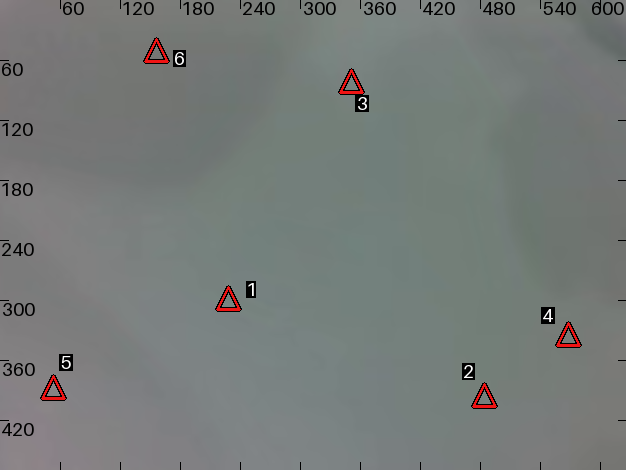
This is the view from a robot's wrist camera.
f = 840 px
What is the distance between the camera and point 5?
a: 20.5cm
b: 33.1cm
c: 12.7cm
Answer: a
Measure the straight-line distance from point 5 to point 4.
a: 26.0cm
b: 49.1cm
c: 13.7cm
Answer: c
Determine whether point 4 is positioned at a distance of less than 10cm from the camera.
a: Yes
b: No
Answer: b
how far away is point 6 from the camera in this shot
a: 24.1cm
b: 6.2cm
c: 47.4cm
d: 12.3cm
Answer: a
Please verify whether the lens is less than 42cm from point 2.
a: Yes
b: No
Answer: a
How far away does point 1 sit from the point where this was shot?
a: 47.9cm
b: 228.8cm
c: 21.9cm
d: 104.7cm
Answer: c
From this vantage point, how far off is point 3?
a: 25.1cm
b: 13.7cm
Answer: a
